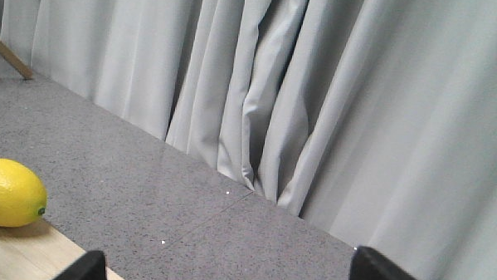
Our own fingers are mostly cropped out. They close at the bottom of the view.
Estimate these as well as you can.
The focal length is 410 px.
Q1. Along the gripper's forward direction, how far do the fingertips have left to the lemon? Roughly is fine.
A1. ~0.26 metres

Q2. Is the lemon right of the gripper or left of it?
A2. left

